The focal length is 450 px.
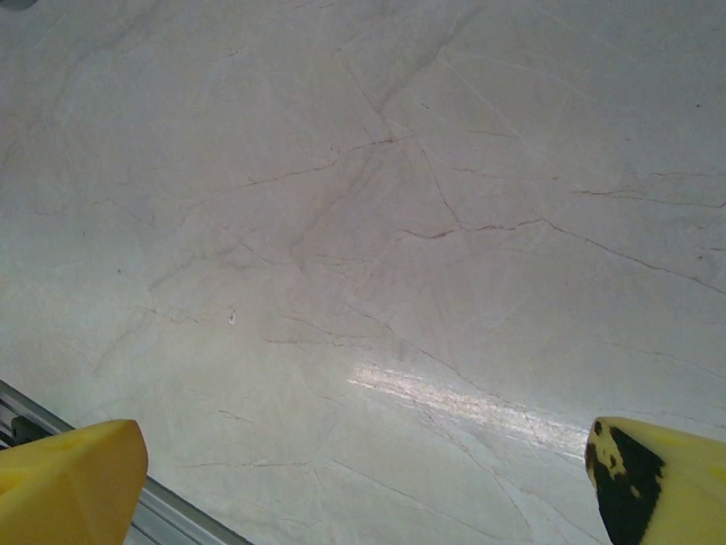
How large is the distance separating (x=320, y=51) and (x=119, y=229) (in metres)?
0.229

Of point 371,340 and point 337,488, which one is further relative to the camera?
point 337,488

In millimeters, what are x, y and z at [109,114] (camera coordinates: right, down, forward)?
(-197, -127, 351)

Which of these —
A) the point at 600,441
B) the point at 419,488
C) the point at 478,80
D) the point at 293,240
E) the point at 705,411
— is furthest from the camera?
the point at 293,240

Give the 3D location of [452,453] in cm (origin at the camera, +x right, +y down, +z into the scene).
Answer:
(4.8, 9.0, 22.4)

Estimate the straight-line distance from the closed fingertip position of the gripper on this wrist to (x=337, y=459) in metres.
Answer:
0.189

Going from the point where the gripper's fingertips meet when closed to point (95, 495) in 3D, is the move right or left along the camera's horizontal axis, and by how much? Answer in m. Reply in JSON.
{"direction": "left", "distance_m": 0.047}

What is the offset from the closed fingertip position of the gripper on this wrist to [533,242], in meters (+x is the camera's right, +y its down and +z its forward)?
(0.074, -0.049, 0.098)

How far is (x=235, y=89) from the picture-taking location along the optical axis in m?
0.275

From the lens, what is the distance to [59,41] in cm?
37.8

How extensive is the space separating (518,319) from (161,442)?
1.016 feet

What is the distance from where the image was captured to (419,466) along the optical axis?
23.5cm

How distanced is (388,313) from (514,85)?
122 mm

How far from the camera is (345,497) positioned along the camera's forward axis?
26.5cm

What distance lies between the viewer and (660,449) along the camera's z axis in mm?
74

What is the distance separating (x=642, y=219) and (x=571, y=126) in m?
0.046

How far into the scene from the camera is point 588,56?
17.2cm

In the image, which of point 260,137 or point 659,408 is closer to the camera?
point 659,408

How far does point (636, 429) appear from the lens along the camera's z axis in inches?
3.19

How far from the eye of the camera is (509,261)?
198 mm

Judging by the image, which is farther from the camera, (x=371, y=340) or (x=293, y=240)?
(x=293, y=240)

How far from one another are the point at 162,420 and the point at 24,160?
0.300 m

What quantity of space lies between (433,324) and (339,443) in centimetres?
9.8

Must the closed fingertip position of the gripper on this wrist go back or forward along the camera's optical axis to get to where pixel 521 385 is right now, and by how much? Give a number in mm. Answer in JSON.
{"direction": "forward", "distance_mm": 109}

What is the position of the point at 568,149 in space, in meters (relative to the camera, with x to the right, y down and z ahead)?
(0.086, -0.051, 0.180)

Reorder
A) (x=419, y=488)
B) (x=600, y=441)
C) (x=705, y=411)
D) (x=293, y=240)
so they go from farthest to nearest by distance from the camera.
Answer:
(x=293, y=240)
(x=419, y=488)
(x=705, y=411)
(x=600, y=441)

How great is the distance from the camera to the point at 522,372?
20.0cm
